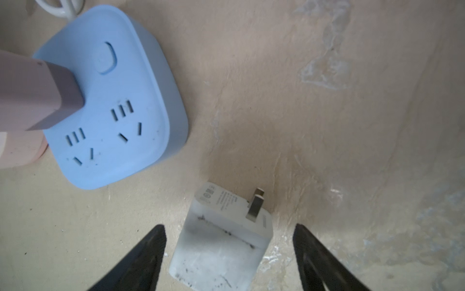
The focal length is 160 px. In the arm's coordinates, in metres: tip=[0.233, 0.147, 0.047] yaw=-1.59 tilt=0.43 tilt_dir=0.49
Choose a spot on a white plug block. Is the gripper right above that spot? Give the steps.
White plug block: pixel (223, 243)
Where the gripper would land: (228, 234)
Error right in the image ~ -0.003 m
Error up in the image ~ -0.005 m
Image right, in the arm's axes = (cos(yaw), sin(yaw)) = (cos(-1.59), sin(-1.59)) = (-0.019, -1.000)
Image up, in the arm's axes = (-sin(yaw), cos(yaw)) = (1.000, -0.019)
Move = error right * image right + error up * image up = -0.003 * (-0.019, -1.000) + (-0.005) * (1.000, -0.019) = (-0.005, 0.003) m
Target = tip + move = (0.233, 0.147) + (-0.005, 0.003) = (0.228, 0.150) m
Distance to move = sqrt((-0.005)**2 + 0.003**2) = 0.006 m
Lined up (within 0.02 m)? 0.006 < 0.02, so yes
